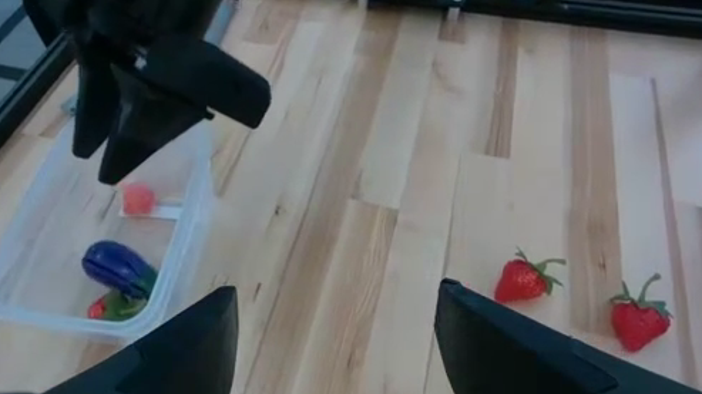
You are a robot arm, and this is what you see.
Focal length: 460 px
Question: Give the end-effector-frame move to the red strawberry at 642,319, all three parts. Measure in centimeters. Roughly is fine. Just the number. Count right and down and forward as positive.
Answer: 23, 11, 17

